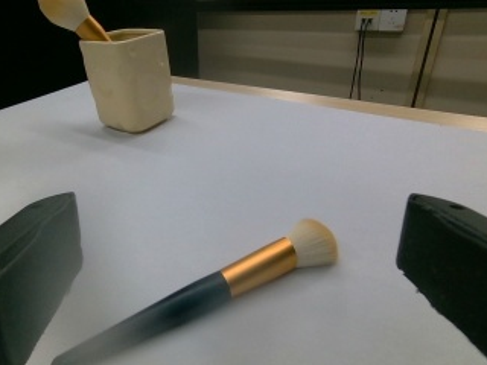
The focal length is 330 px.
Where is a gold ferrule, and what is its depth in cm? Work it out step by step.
Position in the image: (270, 262)
Opposite edges: (229, 282), (294, 250)
Apparent size = √((294 − 229)² + (282 − 250)²) = 72 px
Actual size ≈ 4.4 cm
Depth = focal length × actual size ÷ apparent size = 330 × 4.4 ÷ 72 = 20.2 cm
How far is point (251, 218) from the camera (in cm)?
25.2
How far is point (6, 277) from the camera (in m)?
0.06
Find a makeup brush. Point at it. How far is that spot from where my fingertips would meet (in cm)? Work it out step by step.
Where the fingertips would meet: at (233, 201), depth ≈ 11.2 cm
Makeup brush: at (303, 250), depth ≈ 19.8 cm
Ahead = object depth − fingertip depth = 19.8 − 11.2 = 8.6 cm
Right of the fingertips ≈ 4.9 cm
Down from the fingertips ≈ 3.4 cm
Straight-line distance = √(ahead² + right² + down²) = √(8.6² + 4.9² + 3.4²) = 10.5 cm
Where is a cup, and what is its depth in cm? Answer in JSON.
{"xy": [127, 61], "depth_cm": 35.8}
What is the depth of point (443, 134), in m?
0.34
